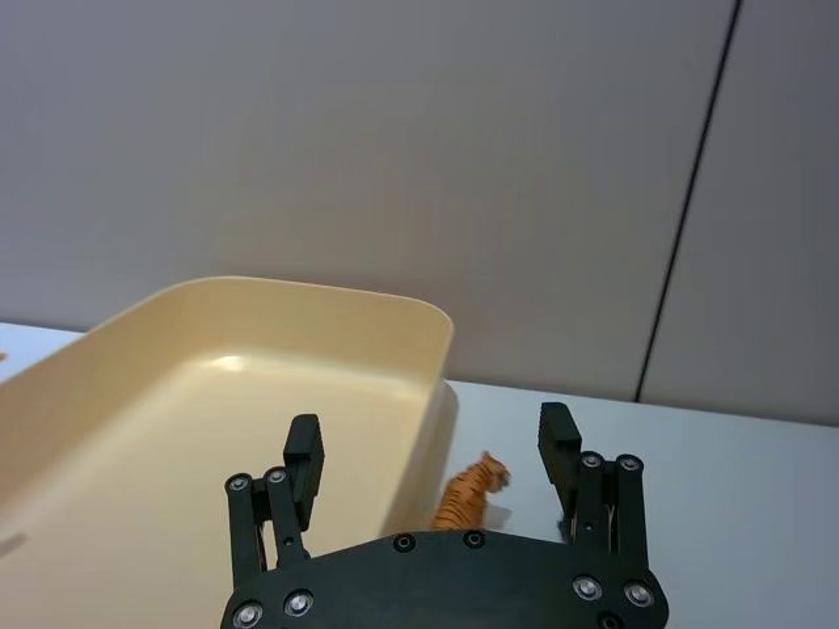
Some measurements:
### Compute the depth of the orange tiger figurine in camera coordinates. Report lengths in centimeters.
27.0

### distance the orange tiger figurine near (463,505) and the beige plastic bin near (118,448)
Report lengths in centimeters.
26.5

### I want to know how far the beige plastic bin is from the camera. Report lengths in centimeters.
37.5

